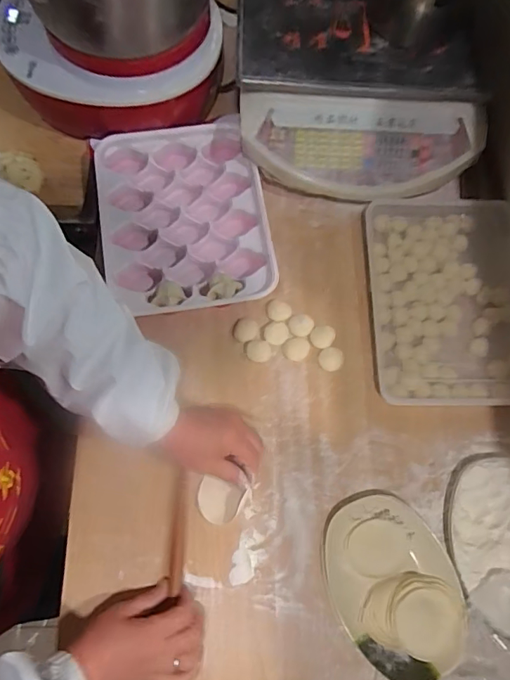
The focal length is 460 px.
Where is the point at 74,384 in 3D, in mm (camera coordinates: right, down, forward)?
(-162, 42, 418)

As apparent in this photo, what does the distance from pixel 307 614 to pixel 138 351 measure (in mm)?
343

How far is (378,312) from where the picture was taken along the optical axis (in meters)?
0.625

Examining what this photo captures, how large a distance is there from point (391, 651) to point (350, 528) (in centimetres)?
13.4

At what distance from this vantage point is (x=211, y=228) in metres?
0.665

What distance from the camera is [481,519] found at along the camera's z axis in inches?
20.03

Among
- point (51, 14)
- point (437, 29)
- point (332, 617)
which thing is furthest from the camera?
point (437, 29)

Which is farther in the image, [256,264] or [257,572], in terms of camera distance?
[256,264]

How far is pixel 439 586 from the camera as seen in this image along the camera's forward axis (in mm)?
478

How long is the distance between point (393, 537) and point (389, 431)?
0.422ft

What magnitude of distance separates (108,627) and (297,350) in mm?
383

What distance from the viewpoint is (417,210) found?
0.669 m

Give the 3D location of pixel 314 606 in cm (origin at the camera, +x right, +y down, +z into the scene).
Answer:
(6.7, 30.1, 48.5)

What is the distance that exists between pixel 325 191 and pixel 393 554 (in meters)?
0.477

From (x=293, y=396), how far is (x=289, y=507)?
0.138 m

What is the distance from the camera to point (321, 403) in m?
0.584

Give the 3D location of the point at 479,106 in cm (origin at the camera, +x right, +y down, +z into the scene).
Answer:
(30.0, -30.4, 65.5)

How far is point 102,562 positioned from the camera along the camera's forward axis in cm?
50.9

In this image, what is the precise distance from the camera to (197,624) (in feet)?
1.486

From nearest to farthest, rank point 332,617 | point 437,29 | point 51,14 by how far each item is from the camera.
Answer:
1. point 332,617
2. point 51,14
3. point 437,29

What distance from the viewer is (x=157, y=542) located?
1.685 ft

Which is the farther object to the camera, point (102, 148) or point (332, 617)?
point (102, 148)

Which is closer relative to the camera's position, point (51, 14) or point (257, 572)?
point (257, 572)
